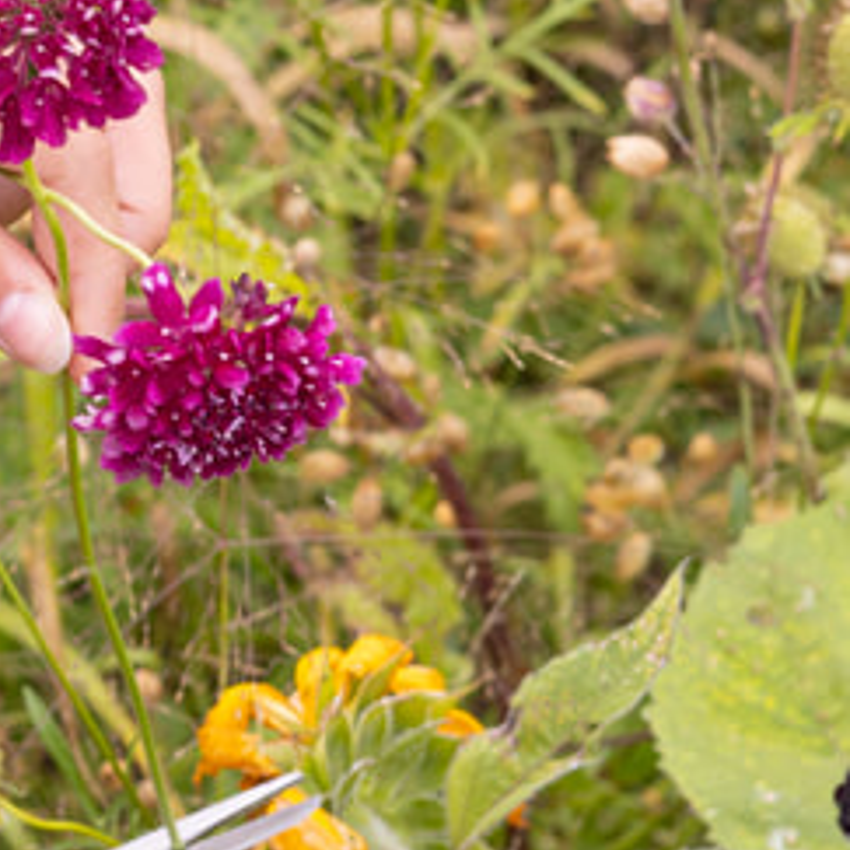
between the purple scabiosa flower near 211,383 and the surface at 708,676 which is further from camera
The surface at 708,676

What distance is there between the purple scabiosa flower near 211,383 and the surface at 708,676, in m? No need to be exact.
0.20 m

